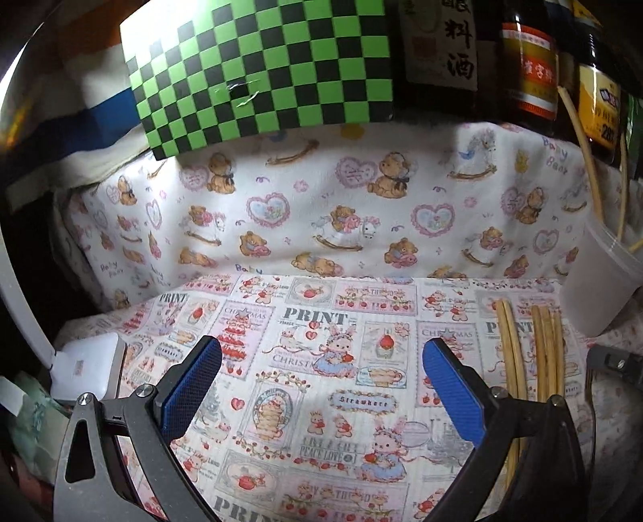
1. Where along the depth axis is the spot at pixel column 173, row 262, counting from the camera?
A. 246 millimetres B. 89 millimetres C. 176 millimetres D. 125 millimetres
A
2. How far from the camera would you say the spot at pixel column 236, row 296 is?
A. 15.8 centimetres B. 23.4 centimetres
B
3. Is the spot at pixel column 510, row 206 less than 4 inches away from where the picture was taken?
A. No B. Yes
A
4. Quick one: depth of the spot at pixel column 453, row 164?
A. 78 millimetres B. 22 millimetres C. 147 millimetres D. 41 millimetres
C
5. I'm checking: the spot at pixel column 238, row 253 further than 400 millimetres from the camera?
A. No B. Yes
A
